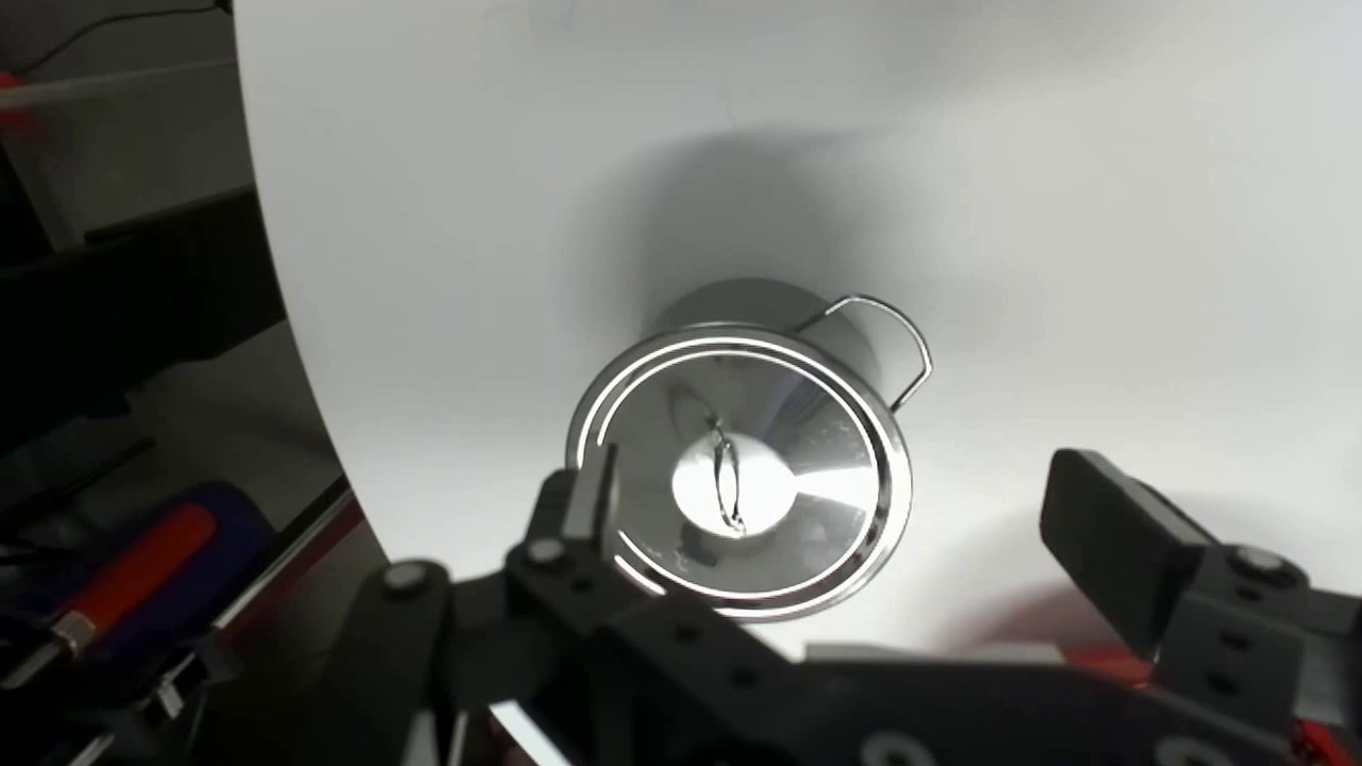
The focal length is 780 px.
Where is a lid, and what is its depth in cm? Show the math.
Pixel: (753, 432)
Edge pixels: (574, 416), (905, 521)
Size in pixels = sqrt((905 - 574)**2 + (521 - 416)**2) = 347 px
Actual size ~ 9.6 cm
Depth = focal length * actual size / size in pixels = 780 * 9.6 / 347 = 21.6 cm
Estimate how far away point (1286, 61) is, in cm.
21.8
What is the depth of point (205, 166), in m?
1.070
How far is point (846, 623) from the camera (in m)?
0.327
